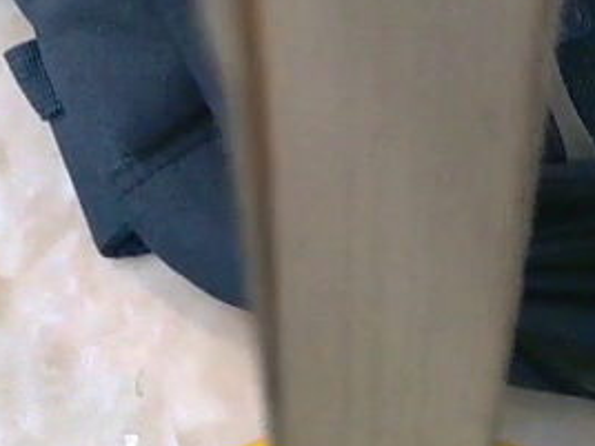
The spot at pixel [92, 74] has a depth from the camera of 9.8 inches.
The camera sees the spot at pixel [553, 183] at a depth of 9.2 inches.
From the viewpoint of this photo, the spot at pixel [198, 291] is 10.8 inches away.
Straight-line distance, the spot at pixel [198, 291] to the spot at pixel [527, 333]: 3.9 inches.
